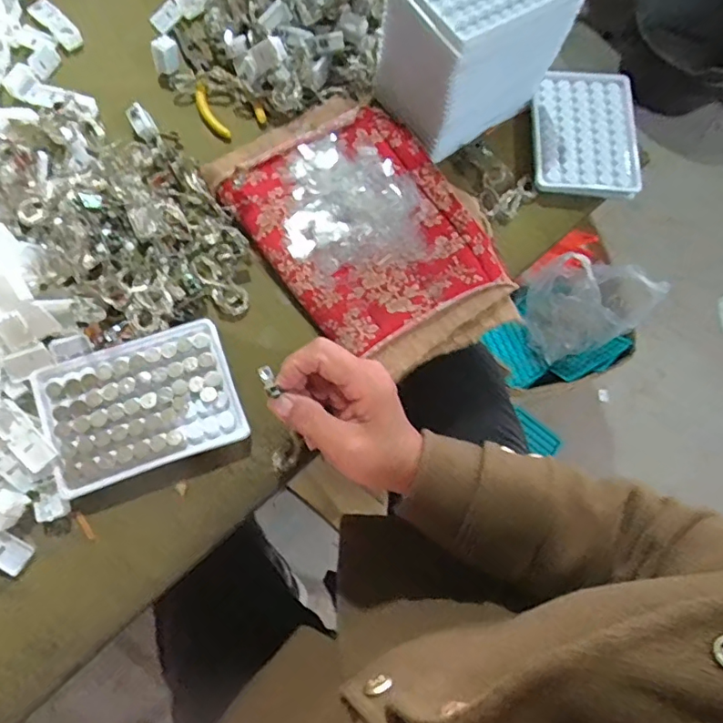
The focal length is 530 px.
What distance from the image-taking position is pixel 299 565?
1013mm

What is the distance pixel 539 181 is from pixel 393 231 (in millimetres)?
147

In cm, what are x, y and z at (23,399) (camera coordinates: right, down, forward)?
(-23.8, 2.7, 37.2)

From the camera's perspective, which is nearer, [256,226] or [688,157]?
[256,226]

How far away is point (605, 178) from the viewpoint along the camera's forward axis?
18.18 inches

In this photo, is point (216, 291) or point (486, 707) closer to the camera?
point (486, 707)

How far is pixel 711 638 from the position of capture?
168 millimetres

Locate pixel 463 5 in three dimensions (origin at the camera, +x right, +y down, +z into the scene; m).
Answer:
(0.073, -0.257, 0.382)

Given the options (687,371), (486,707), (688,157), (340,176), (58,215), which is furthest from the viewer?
(688,157)

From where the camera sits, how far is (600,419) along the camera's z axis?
1200mm

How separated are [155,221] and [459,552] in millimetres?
341

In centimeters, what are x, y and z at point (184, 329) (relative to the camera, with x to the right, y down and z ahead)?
(-13.3, -2.4, 39.6)

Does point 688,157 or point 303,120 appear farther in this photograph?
point 688,157

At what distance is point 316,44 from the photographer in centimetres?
46.1

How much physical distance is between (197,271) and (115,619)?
0.251 m

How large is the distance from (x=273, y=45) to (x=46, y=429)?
0.343 meters

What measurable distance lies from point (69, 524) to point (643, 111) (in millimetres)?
1561

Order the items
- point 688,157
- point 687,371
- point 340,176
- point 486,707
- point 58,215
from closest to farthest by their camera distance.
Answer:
point 486,707 → point 58,215 → point 340,176 → point 687,371 → point 688,157

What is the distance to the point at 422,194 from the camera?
0.439 m

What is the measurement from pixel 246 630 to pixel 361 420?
36.4 cm

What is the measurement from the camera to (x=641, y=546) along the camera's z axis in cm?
34.9

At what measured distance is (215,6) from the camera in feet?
1.524

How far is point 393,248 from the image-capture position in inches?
16.94
